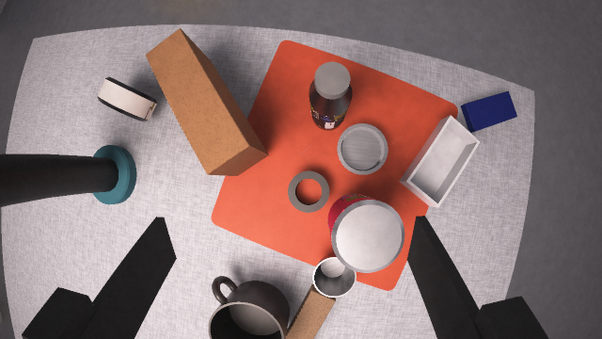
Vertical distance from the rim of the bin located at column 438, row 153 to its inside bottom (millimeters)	30
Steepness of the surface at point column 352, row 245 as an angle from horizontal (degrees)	0
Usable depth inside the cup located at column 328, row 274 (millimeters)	45
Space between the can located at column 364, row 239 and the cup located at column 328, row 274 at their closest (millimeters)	8
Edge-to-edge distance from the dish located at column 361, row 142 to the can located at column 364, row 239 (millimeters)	24
